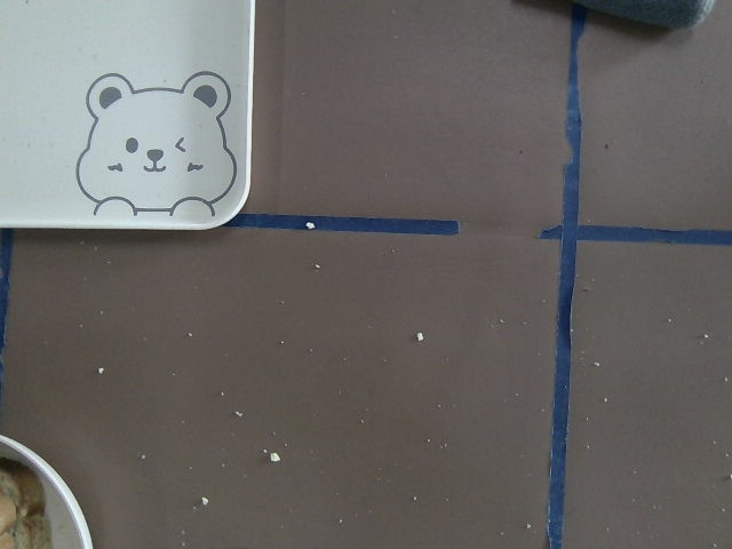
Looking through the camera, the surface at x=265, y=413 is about 14.3 inches away.
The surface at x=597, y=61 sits 13.7 inches from the camera.
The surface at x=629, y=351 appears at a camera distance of 13.5 inches.
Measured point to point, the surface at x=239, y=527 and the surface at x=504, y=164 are 12.0 inches apart.
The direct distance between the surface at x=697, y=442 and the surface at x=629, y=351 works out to 2.8 inches.
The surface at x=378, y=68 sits 14.2 inches from the camera.
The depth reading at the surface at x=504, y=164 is 13.9 inches.
